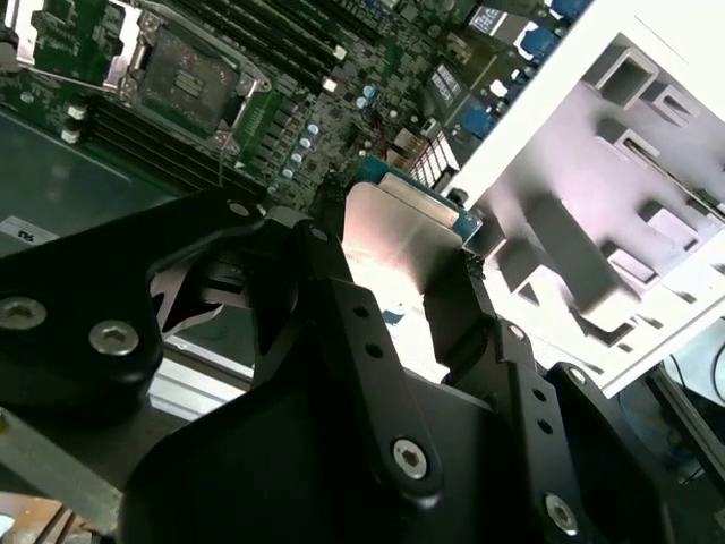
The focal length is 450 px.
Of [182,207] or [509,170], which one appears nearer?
[182,207]

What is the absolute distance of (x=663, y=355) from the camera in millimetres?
489

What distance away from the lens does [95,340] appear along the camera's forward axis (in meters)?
0.063

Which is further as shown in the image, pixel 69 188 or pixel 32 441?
pixel 69 188

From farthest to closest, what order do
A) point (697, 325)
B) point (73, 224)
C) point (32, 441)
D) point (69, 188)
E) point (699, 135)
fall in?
point (697, 325) → point (699, 135) → point (69, 188) → point (73, 224) → point (32, 441)

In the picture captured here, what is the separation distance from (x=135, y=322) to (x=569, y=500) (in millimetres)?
73

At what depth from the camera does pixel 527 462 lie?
73 millimetres

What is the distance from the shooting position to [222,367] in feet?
0.888

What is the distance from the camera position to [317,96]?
32.7 centimetres

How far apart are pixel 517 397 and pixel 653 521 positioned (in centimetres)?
3.0

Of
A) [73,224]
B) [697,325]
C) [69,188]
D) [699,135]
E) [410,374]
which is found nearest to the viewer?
[410,374]

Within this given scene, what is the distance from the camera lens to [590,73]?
30.9 cm

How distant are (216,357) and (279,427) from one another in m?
0.214

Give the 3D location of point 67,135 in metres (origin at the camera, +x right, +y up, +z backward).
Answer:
(-0.214, 0.098, -0.325)

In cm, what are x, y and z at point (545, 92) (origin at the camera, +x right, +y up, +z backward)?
(7.5, 7.2, -18.1)

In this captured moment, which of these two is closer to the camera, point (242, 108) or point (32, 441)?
point (32, 441)

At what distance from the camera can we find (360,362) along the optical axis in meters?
0.074

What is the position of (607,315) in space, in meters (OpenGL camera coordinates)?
(0.152, -0.028, -0.275)

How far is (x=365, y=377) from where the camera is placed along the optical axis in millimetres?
71

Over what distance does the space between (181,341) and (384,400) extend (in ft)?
0.723

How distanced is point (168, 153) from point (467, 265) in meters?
0.291

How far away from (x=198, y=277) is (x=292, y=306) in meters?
0.022

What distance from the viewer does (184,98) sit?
32.6 centimetres
